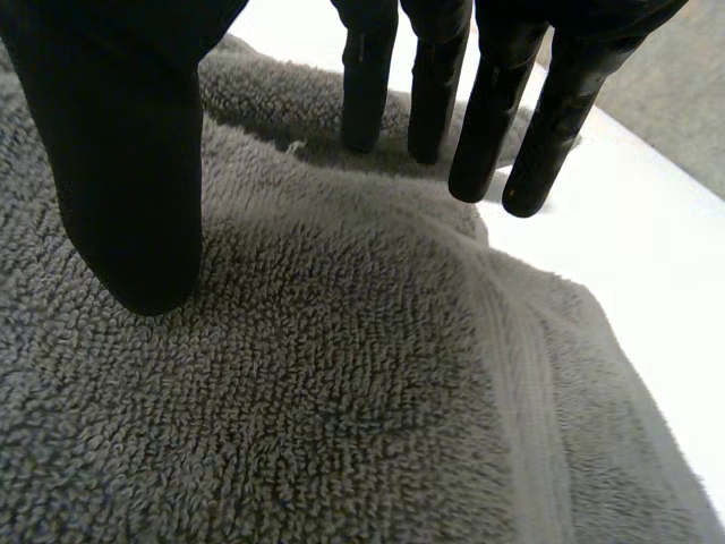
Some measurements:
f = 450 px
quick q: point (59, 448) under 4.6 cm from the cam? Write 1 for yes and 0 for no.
0
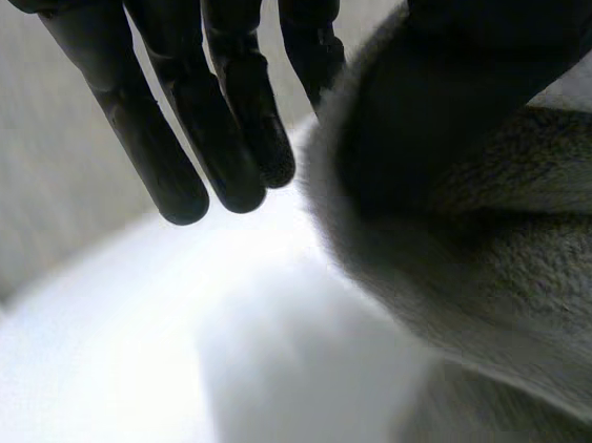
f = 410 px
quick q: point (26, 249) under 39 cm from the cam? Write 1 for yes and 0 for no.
0
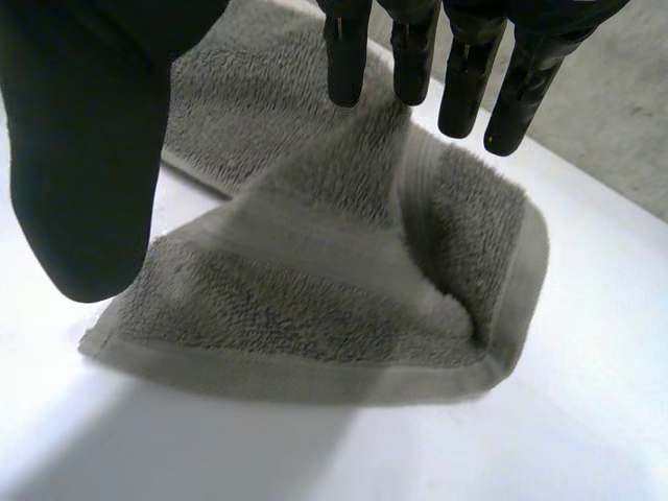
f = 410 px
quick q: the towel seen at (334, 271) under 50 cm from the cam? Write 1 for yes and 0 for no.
1
